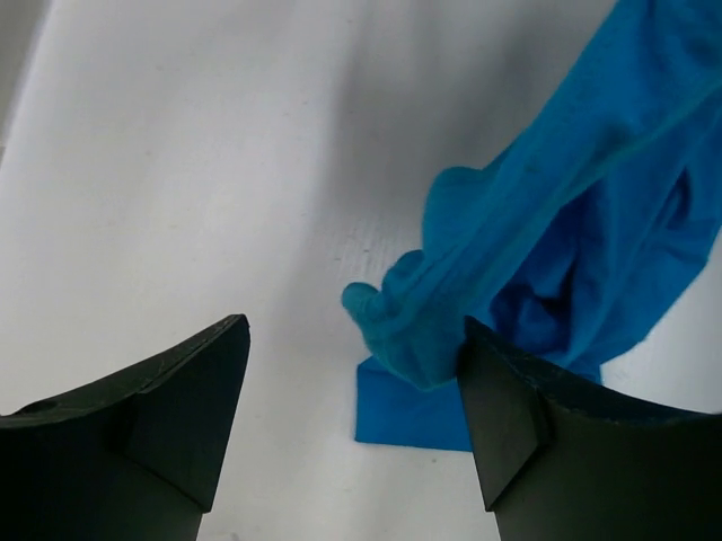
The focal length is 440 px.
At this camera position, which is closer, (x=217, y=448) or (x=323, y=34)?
(x=217, y=448)

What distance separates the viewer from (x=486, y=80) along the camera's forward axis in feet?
1.224

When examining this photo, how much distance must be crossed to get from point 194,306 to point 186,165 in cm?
13.3

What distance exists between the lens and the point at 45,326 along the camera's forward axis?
414mm

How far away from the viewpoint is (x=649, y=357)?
1.066ft

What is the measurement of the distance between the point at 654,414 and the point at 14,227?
0.543 meters

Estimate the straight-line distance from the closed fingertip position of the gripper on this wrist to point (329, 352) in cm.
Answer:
22.2

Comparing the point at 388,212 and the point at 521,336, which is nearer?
the point at 521,336

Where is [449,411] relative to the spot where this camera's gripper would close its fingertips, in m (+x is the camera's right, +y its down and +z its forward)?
(0.072, 0.088, 0.190)

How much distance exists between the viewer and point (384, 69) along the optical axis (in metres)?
0.390

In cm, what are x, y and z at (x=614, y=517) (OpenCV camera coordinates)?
(3.4, 3.3, 6.0)

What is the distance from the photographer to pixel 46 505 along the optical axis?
0.060 m

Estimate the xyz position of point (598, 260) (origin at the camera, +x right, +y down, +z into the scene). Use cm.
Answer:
(14.9, -1.0, 27.9)

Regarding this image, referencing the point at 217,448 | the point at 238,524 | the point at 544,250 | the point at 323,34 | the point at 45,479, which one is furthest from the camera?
the point at 323,34

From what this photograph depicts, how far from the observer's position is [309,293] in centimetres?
37.5

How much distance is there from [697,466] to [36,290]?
51.4cm

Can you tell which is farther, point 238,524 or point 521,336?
point 238,524

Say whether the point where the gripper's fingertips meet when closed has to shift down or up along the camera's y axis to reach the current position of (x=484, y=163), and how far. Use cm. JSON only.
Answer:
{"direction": "up", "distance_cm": 11.0}

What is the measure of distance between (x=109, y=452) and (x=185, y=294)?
0.344 m

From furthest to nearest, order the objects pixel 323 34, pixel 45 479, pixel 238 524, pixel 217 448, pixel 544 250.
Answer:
pixel 323 34 → pixel 238 524 → pixel 544 250 → pixel 217 448 → pixel 45 479

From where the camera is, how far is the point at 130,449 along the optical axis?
0.255ft

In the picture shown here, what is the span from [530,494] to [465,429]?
26.8cm

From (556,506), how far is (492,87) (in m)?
0.366

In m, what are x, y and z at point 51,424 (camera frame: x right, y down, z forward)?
(-0.044, 0.021, 0.061)

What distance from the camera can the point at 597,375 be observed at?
0.321 meters

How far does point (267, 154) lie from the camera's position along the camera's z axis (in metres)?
0.398

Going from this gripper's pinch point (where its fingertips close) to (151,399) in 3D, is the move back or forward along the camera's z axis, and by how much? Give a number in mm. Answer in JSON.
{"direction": "back", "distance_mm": 64}
